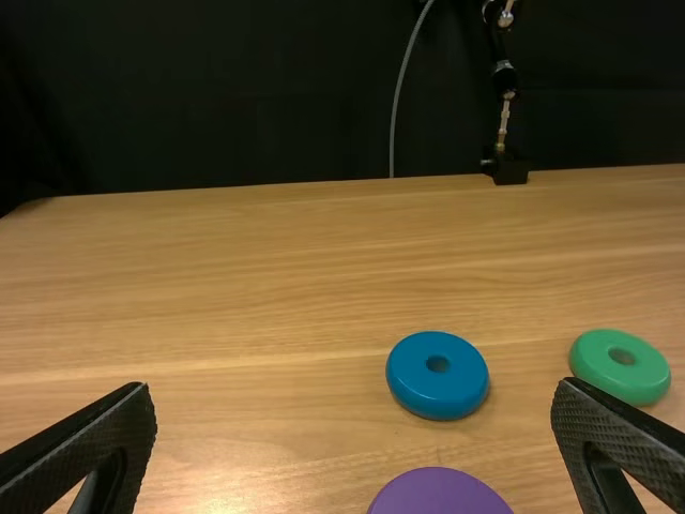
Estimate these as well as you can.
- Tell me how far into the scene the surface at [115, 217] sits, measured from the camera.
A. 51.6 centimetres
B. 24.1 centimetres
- A
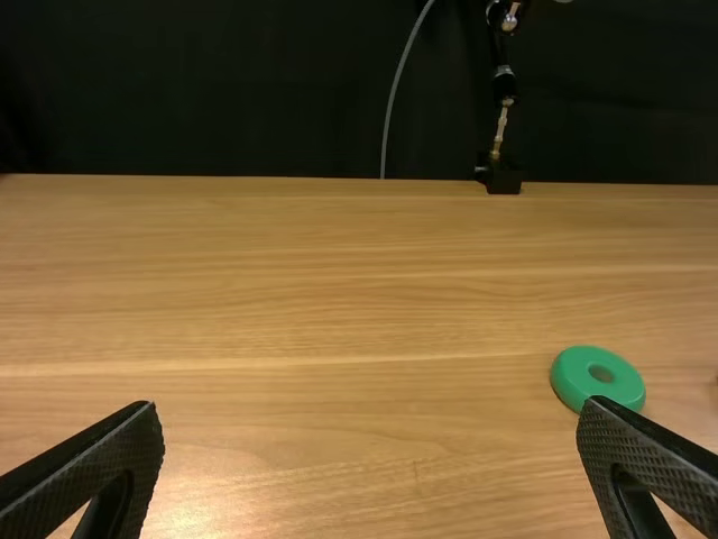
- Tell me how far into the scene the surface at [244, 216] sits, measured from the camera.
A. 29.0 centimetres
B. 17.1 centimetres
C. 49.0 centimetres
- C
